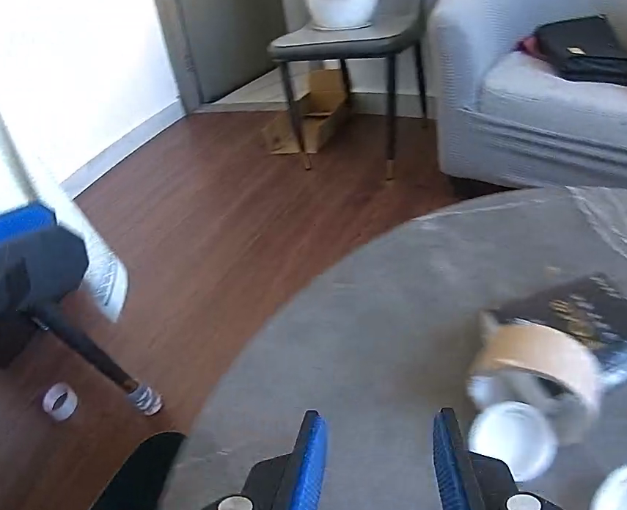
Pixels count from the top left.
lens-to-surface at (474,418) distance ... 0.170 m
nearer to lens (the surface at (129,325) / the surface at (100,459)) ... the surface at (100,459)
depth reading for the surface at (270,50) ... 1.245 m
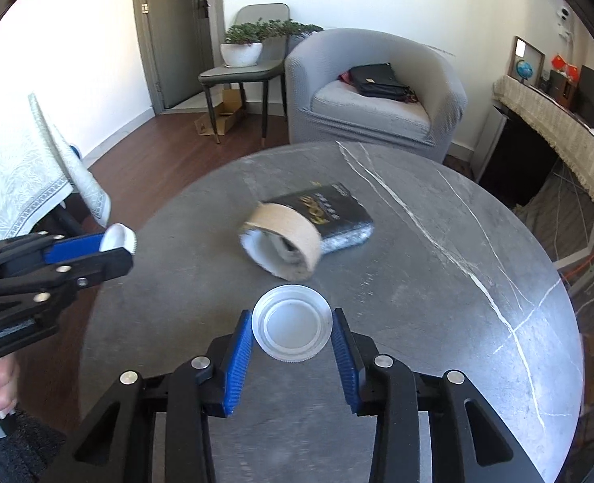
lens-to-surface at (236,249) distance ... 0.184 m
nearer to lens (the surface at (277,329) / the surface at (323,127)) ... the surface at (277,329)
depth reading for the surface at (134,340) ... 0.133 m
